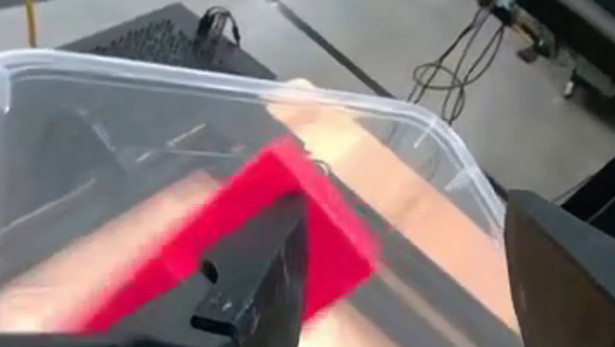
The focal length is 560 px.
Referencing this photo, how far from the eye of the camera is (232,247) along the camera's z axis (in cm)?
7.9

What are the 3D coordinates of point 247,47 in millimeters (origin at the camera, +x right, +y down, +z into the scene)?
(-217, -462, 2032)

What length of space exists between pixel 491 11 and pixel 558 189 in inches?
66.97

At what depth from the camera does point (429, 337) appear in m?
0.41

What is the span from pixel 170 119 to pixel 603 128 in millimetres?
3197

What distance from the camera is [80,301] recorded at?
31.9 cm

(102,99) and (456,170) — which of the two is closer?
(102,99)

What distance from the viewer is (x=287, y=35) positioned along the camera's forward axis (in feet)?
7.22

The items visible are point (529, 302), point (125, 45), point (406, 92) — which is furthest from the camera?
point (406, 92)

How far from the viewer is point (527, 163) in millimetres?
2371

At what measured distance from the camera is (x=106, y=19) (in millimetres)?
1804

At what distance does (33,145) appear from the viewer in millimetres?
254

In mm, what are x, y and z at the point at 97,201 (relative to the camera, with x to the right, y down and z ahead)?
(-113, 15, 309)

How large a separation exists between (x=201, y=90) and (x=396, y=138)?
0.13m

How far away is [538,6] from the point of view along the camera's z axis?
75.9cm

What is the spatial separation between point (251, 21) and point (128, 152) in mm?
1965

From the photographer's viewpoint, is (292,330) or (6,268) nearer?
(292,330)

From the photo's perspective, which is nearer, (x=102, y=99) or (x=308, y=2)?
(x=102, y=99)

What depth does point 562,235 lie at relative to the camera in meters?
0.08

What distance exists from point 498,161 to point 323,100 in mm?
2124

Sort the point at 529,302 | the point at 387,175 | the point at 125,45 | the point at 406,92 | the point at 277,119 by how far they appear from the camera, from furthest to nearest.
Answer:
1. the point at 406,92
2. the point at 125,45
3. the point at 387,175
4. the point at 277,119
5. the point at 529,302

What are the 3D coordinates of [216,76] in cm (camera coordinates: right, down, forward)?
(-4.3, -4.7, 26.8)

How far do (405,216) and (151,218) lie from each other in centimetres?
16.5
